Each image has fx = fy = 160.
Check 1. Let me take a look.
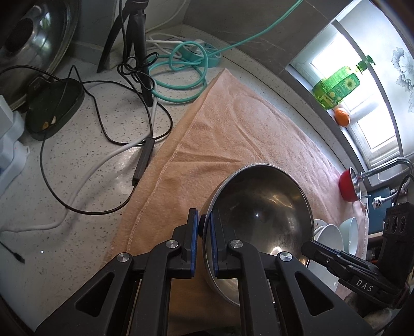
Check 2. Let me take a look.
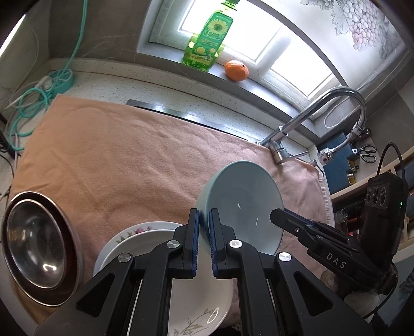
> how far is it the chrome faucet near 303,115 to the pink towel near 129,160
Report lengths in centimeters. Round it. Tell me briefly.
roughly 39 centimeters
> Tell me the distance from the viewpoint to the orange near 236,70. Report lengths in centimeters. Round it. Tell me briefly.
About 39 centimeters.
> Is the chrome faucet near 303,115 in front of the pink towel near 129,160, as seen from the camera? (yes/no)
no
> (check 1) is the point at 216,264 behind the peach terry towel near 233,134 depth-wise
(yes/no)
no
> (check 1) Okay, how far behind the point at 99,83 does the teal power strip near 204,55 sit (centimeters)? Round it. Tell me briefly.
5 centimeters more distance.
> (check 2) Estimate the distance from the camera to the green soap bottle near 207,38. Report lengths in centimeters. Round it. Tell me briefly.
The depth is 29 centimeters.
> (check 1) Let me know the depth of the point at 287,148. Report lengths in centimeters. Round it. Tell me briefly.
Maybe 29 centimeters.
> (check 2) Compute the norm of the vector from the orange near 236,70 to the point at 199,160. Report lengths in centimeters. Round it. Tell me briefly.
Just about 30 centimeters.
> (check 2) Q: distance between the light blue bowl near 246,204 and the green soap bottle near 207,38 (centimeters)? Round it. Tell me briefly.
roughly 39 centimeters
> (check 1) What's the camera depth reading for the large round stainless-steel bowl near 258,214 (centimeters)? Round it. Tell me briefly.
I'd say 17 centimeters.
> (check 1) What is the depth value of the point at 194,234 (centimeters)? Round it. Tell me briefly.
9 centimeters from the camera.
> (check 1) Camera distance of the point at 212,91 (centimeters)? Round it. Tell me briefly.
It's roughly 25 centimeters from the lens.
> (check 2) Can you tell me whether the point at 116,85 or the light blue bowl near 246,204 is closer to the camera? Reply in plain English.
The light blue bowl near 246,204, by the look of it.
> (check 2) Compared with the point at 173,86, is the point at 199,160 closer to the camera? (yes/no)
yes
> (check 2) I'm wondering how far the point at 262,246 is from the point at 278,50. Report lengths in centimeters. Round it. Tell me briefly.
I get 58 centimeters.
